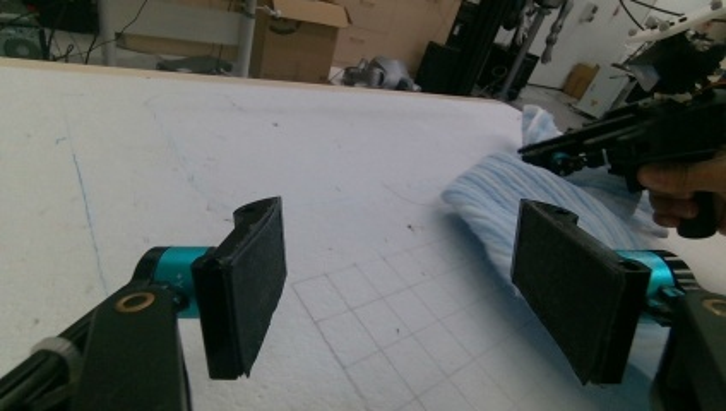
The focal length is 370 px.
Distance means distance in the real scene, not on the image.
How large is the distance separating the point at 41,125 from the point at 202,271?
0.771ft

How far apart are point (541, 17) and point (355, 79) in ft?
5.74

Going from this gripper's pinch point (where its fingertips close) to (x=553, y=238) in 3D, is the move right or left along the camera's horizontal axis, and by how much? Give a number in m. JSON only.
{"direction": "right", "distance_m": 0.033}

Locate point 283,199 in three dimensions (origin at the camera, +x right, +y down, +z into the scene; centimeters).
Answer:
(-4.9, -0.3, 23.2)

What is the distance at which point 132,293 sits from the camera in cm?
6.4

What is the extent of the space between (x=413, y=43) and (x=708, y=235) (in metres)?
2.96

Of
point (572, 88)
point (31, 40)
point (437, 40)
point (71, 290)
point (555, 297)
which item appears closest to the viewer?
point (555, 297)

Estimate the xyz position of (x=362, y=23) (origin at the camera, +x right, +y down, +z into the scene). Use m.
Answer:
(0.005, -1.291, 2.632)

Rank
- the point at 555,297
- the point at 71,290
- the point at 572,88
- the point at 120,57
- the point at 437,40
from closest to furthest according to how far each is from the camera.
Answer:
the point at 555,297 → the point at 71,290 → the point at 120,57 → the point at 437,40 → the point at 572,88

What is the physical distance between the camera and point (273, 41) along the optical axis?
6.965ft

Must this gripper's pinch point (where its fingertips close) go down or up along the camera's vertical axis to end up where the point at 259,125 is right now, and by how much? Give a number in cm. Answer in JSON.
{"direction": "up", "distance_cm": 7.2}

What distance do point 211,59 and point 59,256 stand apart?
2.20m

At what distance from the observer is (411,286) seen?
19.8 centimetres

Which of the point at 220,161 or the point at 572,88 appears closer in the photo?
the point at 220,161

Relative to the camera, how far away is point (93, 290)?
0.466 feet

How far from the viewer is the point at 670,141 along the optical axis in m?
0.24

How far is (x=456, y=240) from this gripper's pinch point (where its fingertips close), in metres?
0.15

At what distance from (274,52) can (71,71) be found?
2.04 meters

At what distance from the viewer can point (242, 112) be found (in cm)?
32.4

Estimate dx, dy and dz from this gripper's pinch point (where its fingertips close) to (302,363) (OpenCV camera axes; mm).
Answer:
(-34, 55, 30)

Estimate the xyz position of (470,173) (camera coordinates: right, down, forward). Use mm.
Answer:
(81, -23, 276)

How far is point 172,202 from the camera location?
0.654ft

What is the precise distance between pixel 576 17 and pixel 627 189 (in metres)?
4.69

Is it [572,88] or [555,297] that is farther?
[572,88]

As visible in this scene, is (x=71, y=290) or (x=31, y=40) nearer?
(x=71, y=290)

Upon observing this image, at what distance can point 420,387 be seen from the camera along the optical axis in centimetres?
14.9

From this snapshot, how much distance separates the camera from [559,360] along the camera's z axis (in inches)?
7.28
